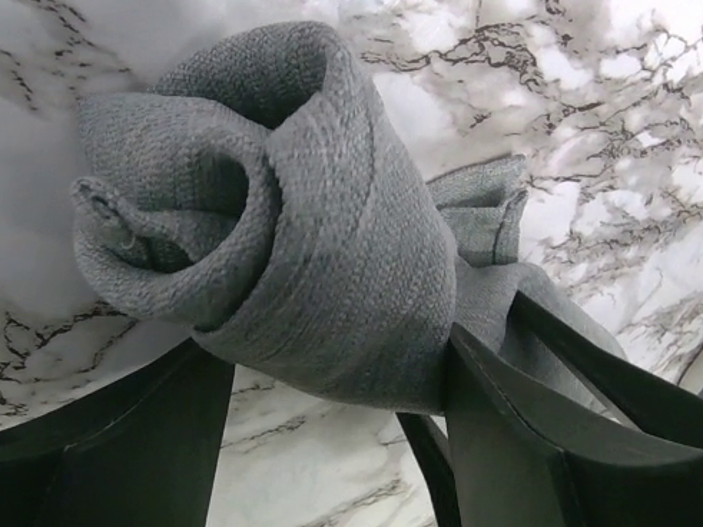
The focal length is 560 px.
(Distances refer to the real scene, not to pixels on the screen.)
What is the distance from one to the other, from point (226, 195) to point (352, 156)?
2.4 centimetres

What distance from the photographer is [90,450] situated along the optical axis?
0.071 m

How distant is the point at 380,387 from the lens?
0.427 feet

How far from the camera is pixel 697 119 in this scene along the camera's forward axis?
0.238m

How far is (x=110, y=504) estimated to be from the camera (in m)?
0.077

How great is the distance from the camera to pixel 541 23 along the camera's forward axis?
157 millimetres

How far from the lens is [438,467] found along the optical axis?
0.169 metres

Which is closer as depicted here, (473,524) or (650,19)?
(473,524)

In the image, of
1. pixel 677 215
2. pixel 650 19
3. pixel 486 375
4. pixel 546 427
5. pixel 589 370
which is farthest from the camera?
pixel 677 215

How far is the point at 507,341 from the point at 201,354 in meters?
0.105

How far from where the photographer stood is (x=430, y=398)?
141 mm

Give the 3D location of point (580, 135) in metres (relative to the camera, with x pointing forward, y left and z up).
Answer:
(0.196, -0.081, 0.045)

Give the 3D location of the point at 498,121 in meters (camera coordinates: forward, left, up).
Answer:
(0.169, -0.045, 0.043)

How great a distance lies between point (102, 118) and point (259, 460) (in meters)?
0.134

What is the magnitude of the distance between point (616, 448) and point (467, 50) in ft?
0.369

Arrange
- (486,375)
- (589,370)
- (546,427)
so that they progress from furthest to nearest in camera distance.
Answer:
(589,370) > (486,375) > (546,427)

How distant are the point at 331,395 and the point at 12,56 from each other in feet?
0.300

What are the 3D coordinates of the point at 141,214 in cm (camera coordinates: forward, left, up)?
(9.9, 3.7, 0.9)

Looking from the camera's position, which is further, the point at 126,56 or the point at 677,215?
the point at 677,215

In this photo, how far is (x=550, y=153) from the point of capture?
192 mm

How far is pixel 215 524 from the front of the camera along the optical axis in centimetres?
20.2

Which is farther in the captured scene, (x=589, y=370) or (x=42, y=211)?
(x=589, y=370)

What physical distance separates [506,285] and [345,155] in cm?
10.1
